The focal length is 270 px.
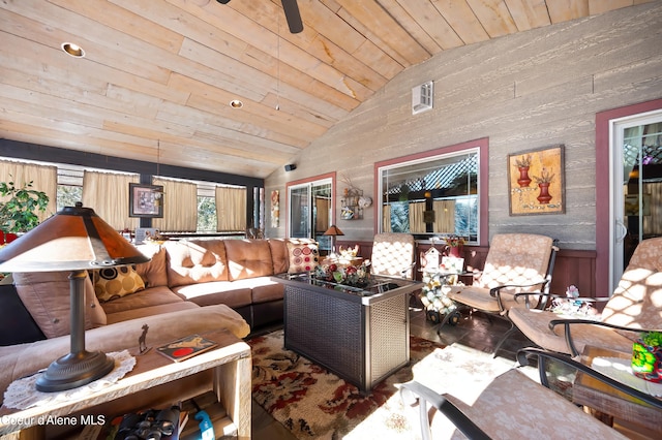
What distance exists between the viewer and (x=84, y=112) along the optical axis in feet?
12.8

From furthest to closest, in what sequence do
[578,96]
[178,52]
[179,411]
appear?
[178,52]
[578,96]
[179,411]

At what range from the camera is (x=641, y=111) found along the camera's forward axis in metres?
2.45

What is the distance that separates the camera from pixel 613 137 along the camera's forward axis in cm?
261

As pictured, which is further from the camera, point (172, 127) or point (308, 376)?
point (172, 127)

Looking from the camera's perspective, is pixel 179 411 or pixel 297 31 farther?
pixel 297 31

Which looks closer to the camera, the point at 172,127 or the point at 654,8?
the point at 654,8

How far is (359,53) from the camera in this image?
3.74 metres

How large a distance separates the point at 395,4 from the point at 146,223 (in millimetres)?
6070

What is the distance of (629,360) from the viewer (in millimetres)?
1318

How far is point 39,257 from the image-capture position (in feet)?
2.66

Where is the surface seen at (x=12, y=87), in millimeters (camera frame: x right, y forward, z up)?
(-3887, 3328, 1624)

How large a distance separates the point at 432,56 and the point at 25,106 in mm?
5657

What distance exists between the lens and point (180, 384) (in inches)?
54.5

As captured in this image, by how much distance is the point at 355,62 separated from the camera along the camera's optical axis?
3938mm

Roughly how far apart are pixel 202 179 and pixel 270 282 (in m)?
4.24

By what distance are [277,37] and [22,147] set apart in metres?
4.57

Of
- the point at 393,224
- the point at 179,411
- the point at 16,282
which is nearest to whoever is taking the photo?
the point at 179,411

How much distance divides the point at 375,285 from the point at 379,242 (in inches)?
78.0

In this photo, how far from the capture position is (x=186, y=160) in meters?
5.82

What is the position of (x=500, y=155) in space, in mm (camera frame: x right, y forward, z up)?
(2047, 3297, 783)

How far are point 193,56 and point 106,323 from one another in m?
3.17

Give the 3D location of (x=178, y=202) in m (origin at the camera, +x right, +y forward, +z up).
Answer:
(-3.54, 6.31, 0.40)
